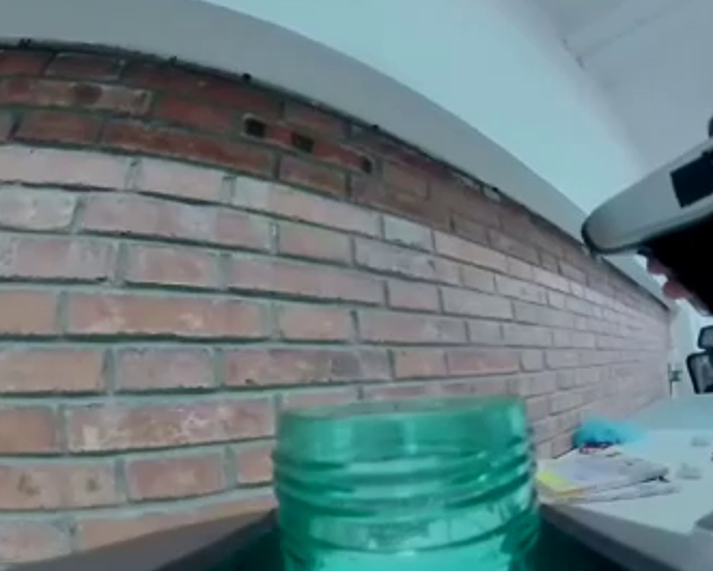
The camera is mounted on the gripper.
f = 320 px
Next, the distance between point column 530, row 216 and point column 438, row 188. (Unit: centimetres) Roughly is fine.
About 39 centimetres.
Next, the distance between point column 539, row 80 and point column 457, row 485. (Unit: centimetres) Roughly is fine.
About 123 centimetres.
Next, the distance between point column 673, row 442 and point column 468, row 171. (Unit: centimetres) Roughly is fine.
About 90 centimetres.
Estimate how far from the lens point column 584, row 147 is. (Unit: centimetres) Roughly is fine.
Depth: 97 centimetres.
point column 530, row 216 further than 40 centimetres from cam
yes
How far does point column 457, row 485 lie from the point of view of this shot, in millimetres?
The camera is 53 millimetres from point column 457, row 485.
